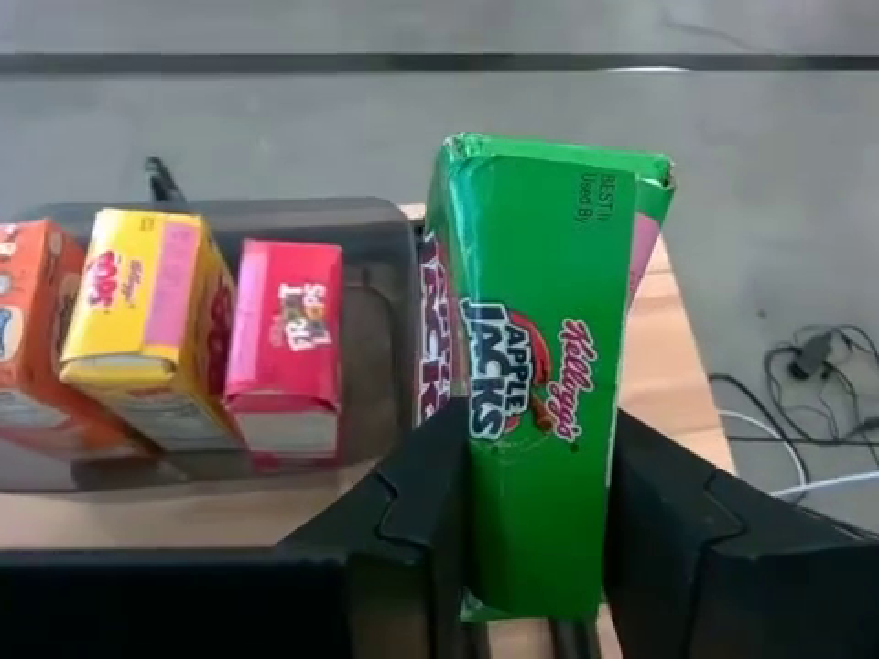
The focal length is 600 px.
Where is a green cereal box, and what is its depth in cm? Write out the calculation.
Pixel: (530, 211)
Endpoints: (493, 615), (537, 148)
Size in the image = √((537 − 493)² + (615 − 148)²) = 469 px
Actual size ≈ 6.7 cm
Distance = focal length × actual size ÷ size in the image = 600 × 6.7 ÷ 469 = 8.6 cm
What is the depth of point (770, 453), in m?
1.296
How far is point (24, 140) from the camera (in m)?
1.389
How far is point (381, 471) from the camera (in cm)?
7.4
